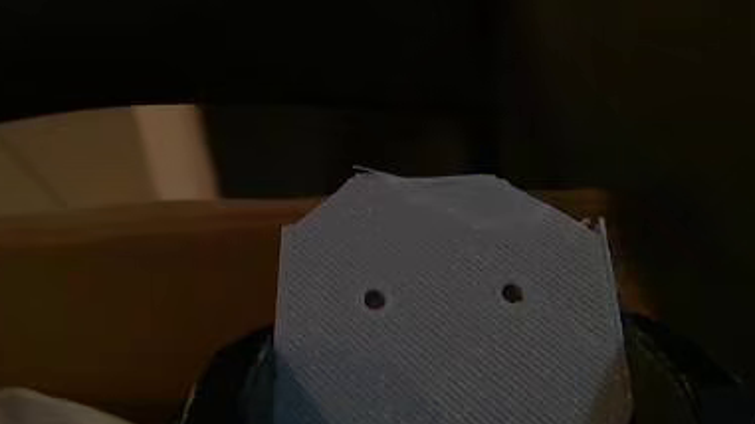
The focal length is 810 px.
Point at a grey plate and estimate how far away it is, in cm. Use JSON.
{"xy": [450, 319], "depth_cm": 10.7}
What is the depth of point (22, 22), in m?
0.44
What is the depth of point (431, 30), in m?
0.45
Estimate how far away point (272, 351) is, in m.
0.10
